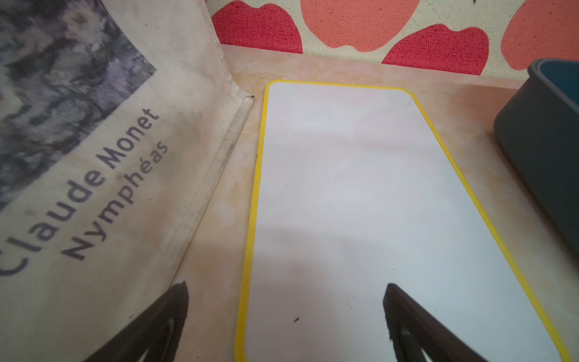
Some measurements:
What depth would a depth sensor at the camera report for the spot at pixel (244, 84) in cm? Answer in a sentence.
Relative to the camera, the spot at pixel (244, 84) sits at a depth of 28.3 cm.
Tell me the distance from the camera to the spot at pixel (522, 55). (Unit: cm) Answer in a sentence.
Along the camera's viewing axis, the spot at pixel (522, 55) is 33.6 cm out.
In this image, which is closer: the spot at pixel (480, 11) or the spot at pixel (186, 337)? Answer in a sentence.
Looking at the spot at pixel (480, 11) and the spot at pixel (186, 337), the camera sits closer to the spot at pixel (186, 337).
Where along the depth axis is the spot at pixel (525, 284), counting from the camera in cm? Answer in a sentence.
In camera coordinates, the spot at pixel (525, 284) has a depth of 15.0 cm.
